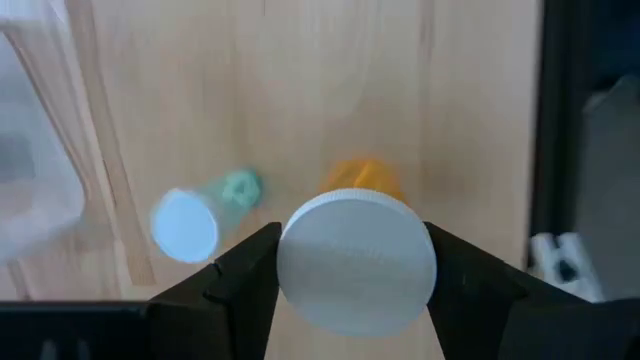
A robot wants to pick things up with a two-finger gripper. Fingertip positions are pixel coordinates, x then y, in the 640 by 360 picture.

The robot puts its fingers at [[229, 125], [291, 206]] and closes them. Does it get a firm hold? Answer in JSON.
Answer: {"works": false, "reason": "slips"}

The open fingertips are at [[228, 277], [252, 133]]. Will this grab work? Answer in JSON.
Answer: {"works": true}

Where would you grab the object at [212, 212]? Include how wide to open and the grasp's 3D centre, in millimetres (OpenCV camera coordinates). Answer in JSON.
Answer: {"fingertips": [[185, 162], [251, 246]], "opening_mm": 47, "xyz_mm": [-45, 10, 142]}

